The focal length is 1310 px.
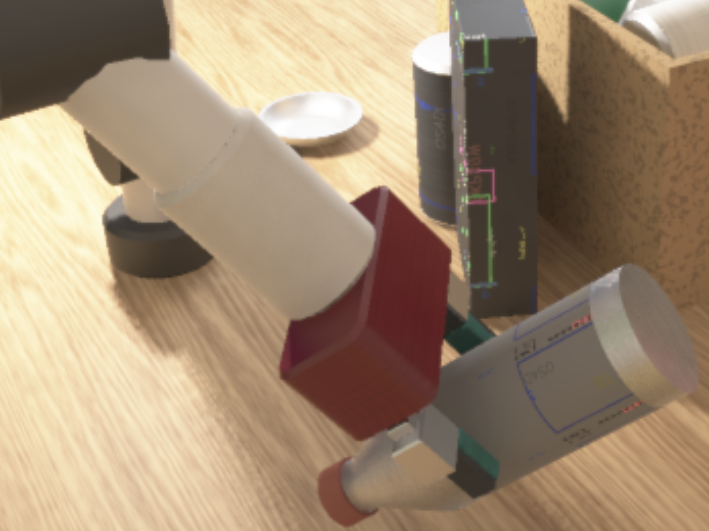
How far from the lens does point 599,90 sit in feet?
2.56

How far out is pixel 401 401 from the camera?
523 mm

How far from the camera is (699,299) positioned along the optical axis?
0.80m

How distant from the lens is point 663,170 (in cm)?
73.8

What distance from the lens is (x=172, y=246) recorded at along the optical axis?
0.86 m

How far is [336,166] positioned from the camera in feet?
3.24

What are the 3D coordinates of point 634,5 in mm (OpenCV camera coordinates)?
(179, -168, 826)

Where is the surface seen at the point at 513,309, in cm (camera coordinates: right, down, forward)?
(9.8, 2.7, 80.6)

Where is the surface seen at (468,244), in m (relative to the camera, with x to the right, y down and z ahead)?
(0.068, -0.013, 0.781)

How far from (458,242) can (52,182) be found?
1.025 ft

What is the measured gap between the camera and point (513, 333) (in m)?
0.57

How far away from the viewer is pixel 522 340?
1.836 ft

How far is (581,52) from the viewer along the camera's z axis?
789 millimetres

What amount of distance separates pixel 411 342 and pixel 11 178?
55.6cm
